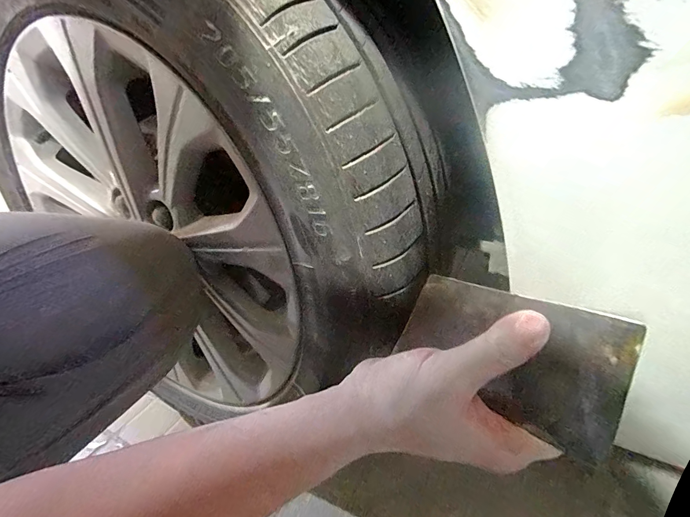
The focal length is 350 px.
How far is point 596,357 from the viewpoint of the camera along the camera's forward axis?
0.174 metres

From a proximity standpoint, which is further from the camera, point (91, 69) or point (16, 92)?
point (16, 92)

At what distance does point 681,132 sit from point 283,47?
0.626ft

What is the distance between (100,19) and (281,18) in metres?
0.159

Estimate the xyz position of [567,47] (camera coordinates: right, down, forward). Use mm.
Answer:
(76, -72, 121)

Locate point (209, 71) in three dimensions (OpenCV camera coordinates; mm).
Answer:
(-86, -118, 223)

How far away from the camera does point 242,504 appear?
0.183m

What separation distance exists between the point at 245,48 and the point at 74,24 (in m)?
0.184

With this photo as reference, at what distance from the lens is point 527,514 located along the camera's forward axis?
39.0 centimetres

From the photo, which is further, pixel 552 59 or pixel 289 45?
pixel 289 45

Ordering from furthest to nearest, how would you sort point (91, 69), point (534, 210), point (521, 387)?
point (91, 69) → point (521, 387) → point (534, 210)

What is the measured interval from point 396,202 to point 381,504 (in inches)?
14.72

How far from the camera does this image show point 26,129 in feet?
1.290

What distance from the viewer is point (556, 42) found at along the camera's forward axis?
121 mm

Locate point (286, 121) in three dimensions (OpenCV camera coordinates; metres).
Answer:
(-0.036, -0.084, 0.215)

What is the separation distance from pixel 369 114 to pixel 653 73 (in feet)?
0.465

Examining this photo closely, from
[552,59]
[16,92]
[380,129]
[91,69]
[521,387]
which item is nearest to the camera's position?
[552,59]

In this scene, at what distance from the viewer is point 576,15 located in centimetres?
11.5

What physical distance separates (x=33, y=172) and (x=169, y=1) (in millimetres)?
355

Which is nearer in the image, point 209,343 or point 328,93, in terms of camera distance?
point 328,93

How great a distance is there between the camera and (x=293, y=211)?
24.1 centimetres

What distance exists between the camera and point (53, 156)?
420 millimetres

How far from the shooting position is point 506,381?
0.201m
